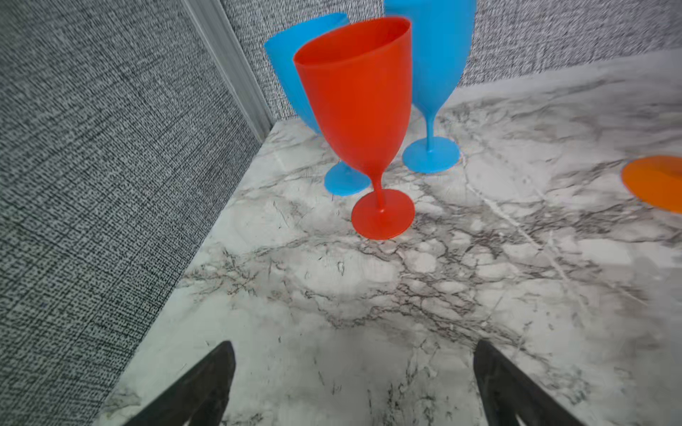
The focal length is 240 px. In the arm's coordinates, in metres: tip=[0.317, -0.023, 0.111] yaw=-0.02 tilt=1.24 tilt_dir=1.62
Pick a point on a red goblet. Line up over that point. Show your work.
Red goblet: at (353, 65)
Where the gripper would land: (380, 399)
Error right in the image ≈ 0.017 m (measured parallel to the ground, though from here the point appears left of the landing spot)
Error up in the image ≈ 0.126 m
Image right, in the arm's axes = (cos(yaw), sin(yaw)) = (cos(-0.02), sin(-0.02)) = (1.000, -0.020)
Image up, in the arm's axes = (-sin(yaw), cos(yaw)) = (0.020, 1.000)
Move = error right × image right + error up × image up = 0.017 × (1.000, -0.020) + 0.126 × (0.020, 1.000) = (0.020, 0.126) m
Goal = tip + move = (0.317, -0.023) + (0.020, 0.126) = (0.337, 0.103) m
Distance to move = √(0.020² + 0.126²) = 0.128 m
Lined up before moving (within 0.02 m)? 0.128 ≥ 0.02, so no
